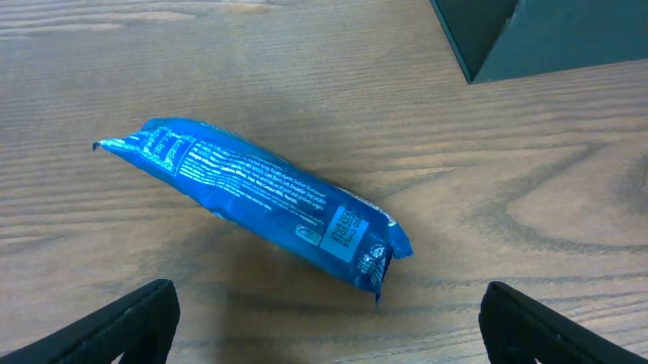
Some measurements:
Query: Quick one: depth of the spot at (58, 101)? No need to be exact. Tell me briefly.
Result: It's 243 mm away.
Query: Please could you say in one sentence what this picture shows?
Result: The picture shows a glossy packet resting on a wooden-looking surface, with the dark tips of a gripper at the lower edges.
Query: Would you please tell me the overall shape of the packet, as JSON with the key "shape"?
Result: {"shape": "elongated"}
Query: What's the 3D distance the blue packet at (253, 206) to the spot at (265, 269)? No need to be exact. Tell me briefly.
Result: Estimated: 43 mm.
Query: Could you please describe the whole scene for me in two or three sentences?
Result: A shiny blue packet with white printing lies on a brown wood-grain surface. Part of a dark green, straight-edged object is visible at the top right. Two black gripper tips reach in from the bottom corners.
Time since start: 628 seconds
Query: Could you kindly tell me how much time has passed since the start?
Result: 628 seconds have passed since the start.
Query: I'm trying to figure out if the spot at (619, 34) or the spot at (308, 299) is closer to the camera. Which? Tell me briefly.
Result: The spot at (308, 299) sits closer.
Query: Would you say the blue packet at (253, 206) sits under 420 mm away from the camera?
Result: yes
